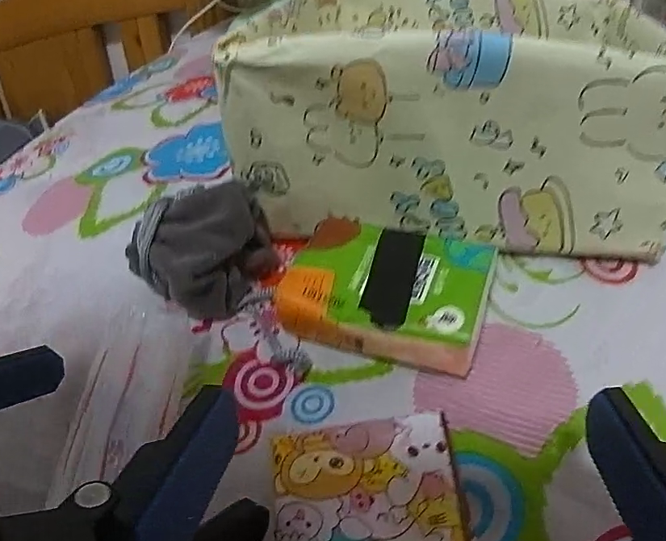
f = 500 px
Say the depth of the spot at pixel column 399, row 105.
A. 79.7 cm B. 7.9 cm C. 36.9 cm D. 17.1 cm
D.
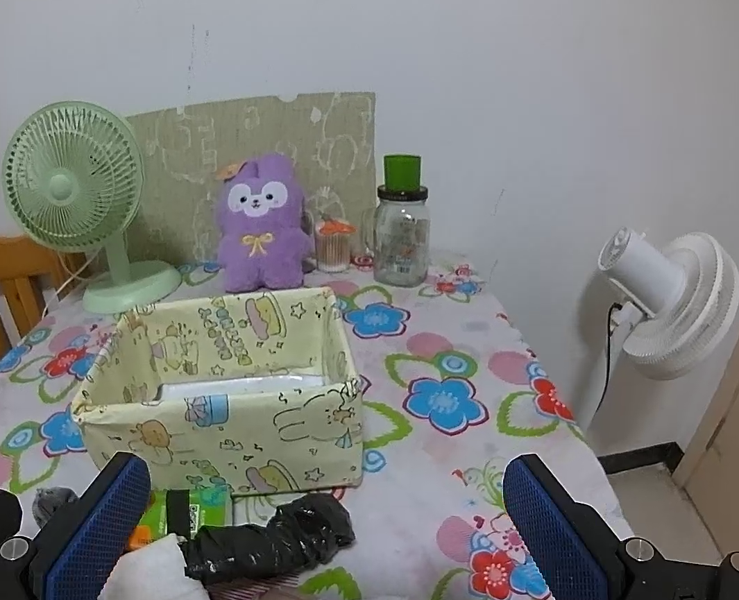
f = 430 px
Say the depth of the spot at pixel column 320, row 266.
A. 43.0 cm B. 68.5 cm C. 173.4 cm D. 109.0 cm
B.
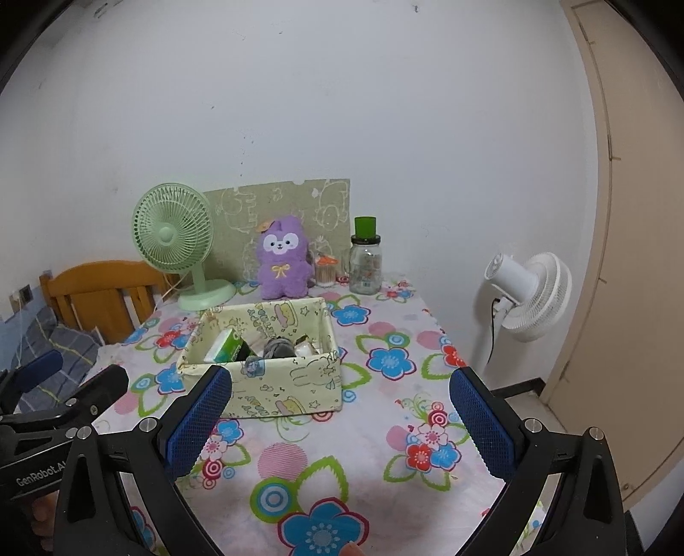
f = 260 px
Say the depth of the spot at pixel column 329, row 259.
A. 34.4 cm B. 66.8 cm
B.
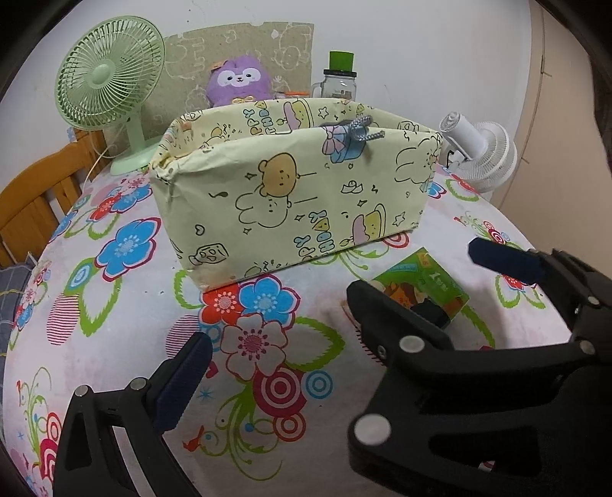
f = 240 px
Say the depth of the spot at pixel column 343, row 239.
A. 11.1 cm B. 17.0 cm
B.
